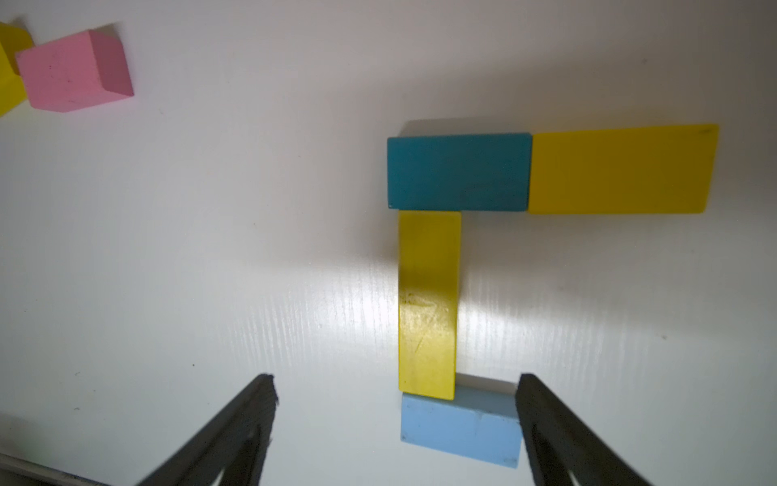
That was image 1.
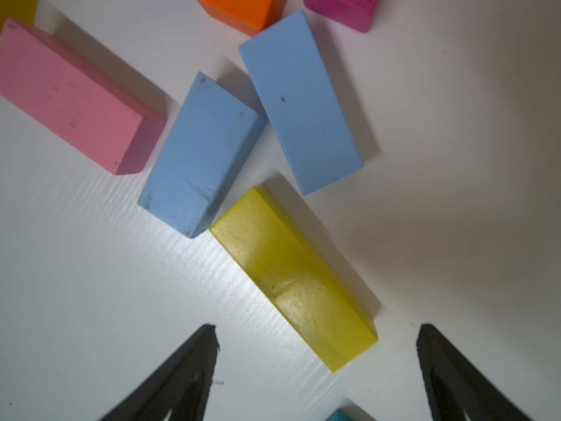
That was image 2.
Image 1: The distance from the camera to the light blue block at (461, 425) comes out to 0.140 meters.
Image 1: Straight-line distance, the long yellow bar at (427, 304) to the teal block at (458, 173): 0.059 meters.
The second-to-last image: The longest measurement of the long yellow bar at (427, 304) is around 0.089 meters.
